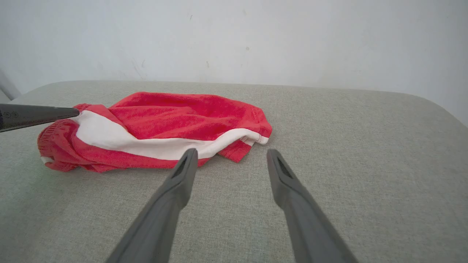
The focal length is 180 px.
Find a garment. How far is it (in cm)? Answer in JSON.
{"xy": [139, 133], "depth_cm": 21.6}
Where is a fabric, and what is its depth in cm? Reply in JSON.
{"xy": [371, 145], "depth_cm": 24.6}
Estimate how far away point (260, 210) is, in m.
0.184
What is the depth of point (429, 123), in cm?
29.3
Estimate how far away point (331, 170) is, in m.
0.215
